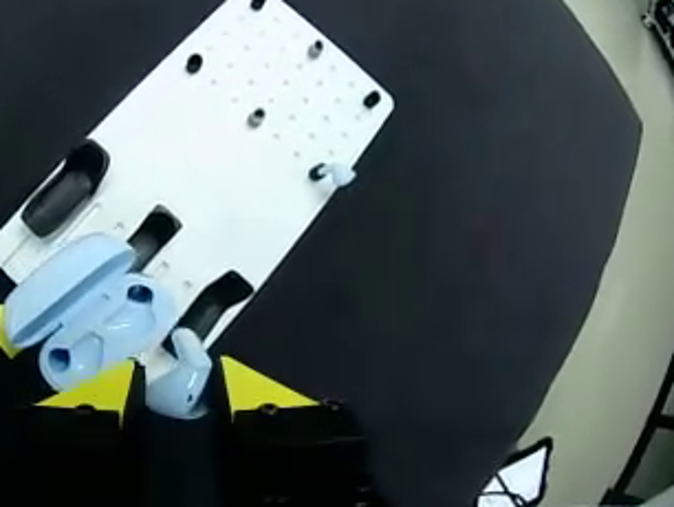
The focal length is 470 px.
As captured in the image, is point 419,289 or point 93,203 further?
point 419,289

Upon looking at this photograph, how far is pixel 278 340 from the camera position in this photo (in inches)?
12.91

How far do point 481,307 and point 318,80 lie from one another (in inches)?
9.55

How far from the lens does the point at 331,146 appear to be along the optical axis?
0.350 m

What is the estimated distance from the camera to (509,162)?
0.440 m

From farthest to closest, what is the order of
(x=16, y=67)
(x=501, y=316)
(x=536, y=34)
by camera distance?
(x=536, y=34), (x=501, y=316), (x=16, y=67)

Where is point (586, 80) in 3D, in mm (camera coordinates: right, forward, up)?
(351, 529, 206)

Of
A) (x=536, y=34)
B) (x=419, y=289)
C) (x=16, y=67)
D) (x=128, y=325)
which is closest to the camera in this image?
(x=128, y=325)

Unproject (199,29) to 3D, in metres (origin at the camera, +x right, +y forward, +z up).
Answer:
(-0.097, 0.310, 0.168)

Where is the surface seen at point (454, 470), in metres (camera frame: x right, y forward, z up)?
(0.123, 0.399, -0.201)

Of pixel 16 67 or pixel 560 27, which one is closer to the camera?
pixel 16 67

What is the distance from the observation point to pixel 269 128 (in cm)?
32.9

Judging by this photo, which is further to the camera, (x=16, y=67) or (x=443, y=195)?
(x=443, y=195)

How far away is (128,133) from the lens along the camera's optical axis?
0.937ft

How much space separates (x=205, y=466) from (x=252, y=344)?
96 mm

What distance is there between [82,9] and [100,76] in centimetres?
6.2

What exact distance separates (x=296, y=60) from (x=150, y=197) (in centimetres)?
15.7

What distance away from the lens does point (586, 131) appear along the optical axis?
1.683 ft

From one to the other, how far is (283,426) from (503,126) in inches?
16.74

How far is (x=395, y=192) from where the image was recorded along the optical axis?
37.7cm

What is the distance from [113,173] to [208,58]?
11.2 centimetres

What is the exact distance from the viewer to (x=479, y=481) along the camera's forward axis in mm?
413

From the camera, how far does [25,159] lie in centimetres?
25.8
